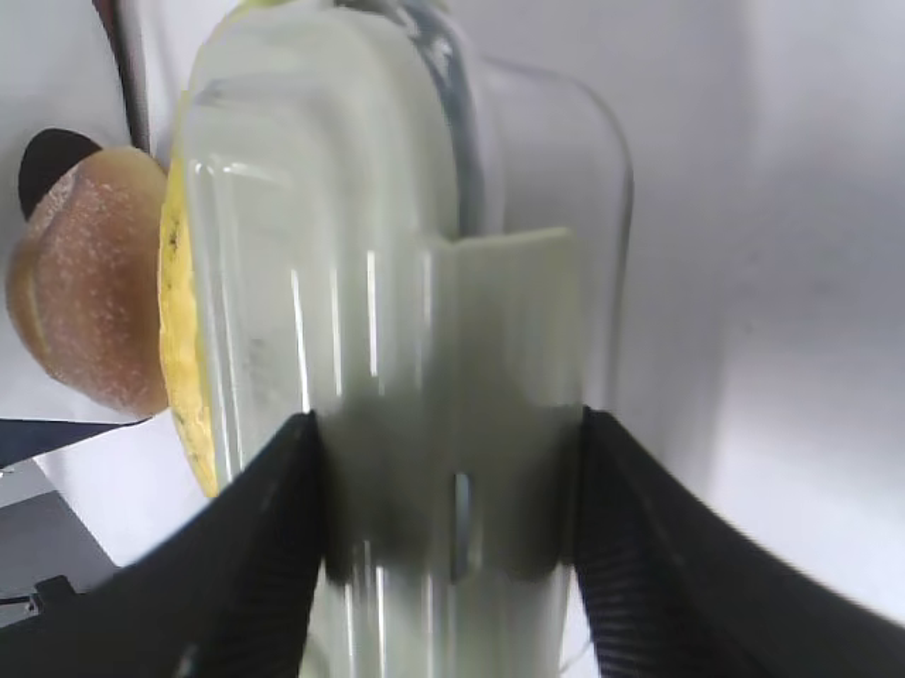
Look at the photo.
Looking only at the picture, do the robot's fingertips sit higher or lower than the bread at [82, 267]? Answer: lower
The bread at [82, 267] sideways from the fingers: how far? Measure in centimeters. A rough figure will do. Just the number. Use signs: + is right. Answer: -13
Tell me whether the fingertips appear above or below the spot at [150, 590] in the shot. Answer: above
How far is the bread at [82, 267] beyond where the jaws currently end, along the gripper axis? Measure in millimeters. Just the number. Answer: 142
